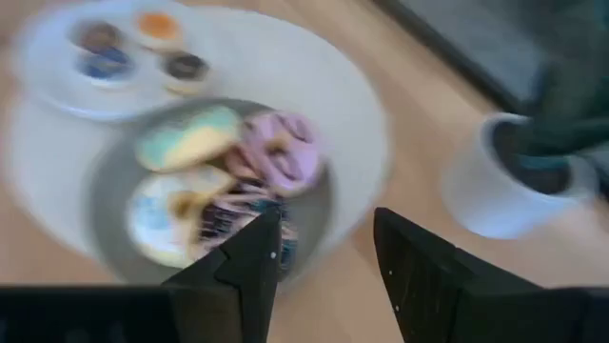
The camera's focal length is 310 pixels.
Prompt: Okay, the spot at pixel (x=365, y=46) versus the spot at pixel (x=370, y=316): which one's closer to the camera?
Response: the spot at pixel (x=370, y=316)

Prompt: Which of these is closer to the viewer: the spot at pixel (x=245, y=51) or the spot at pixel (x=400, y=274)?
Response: the spot at pixel (x=400, y=274)

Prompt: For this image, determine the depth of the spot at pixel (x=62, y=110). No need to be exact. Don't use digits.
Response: twenty-nine centimetres

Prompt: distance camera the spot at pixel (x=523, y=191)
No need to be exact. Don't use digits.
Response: twenty-three centimetres

